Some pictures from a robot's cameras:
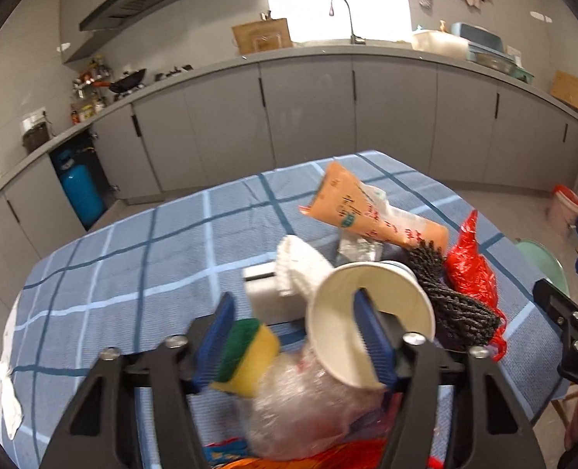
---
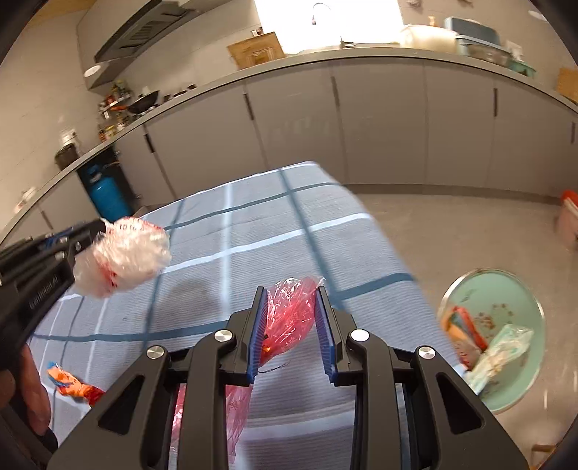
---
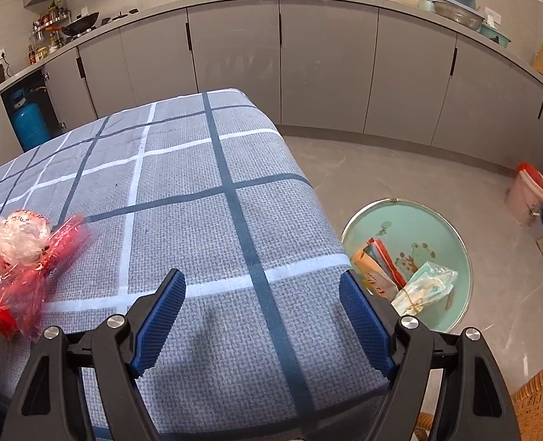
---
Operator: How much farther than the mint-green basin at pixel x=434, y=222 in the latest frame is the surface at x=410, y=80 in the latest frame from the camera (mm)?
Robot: About 539 millimetres.
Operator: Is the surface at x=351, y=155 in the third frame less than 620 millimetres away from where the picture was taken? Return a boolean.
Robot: False
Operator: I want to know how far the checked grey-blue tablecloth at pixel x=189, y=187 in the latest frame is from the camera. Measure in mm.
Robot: Looks like 244 millimetres.
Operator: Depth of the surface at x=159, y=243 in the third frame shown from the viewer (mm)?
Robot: Estimated at 194 millimetres.
